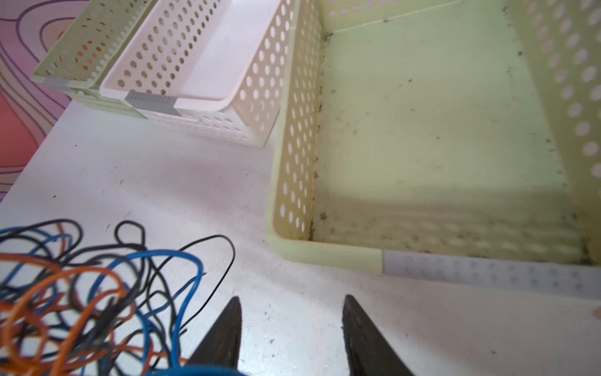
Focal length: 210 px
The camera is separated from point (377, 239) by 17.8cm.
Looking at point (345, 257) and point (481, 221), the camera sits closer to point (345, 257).
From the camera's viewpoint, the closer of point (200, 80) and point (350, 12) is point (350, 12).
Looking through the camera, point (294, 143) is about 16.4cm away.
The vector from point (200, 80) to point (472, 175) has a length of 36.4cm.
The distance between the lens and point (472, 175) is 17.3cm.
